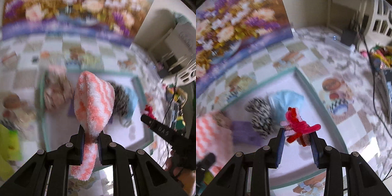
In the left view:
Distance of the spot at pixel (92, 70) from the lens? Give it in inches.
9.6 in, roughly.

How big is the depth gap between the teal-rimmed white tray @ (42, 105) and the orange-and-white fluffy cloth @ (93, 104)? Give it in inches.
The teal-rimmed white tray @ (42, 105) sits 2.5 in further back.

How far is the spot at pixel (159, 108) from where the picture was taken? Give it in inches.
Depth: 14.0 in.

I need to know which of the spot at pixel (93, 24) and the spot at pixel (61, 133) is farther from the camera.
The spot at pixel (93, 24), I'd say.

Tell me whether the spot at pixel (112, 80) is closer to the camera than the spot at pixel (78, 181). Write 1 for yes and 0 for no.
0

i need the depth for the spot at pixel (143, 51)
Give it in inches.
About 19.5 in from the camera.

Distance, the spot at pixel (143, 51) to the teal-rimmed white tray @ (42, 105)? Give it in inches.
That's roughly 24.5 in.

